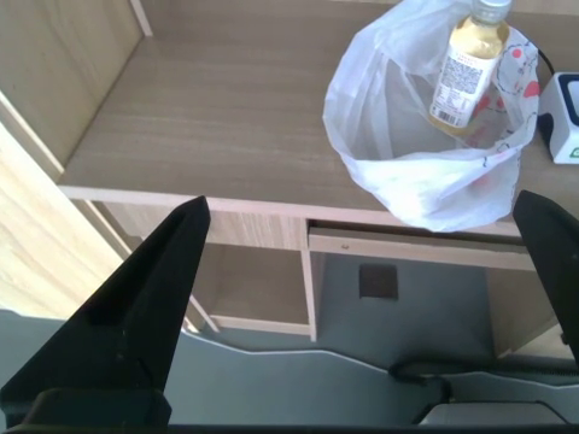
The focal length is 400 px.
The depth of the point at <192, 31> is 70.1 centimeters.
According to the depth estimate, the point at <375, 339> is 108.9 centimeters from the camera.
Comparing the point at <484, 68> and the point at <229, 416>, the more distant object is the point at <229, 416>.
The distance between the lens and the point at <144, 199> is 51.5 centimeters.
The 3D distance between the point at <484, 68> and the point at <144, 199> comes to 44.0 centimeters.
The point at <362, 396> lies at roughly 101.6 centimeters from the camera.
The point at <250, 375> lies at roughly 106.9 centimeters from the camera.
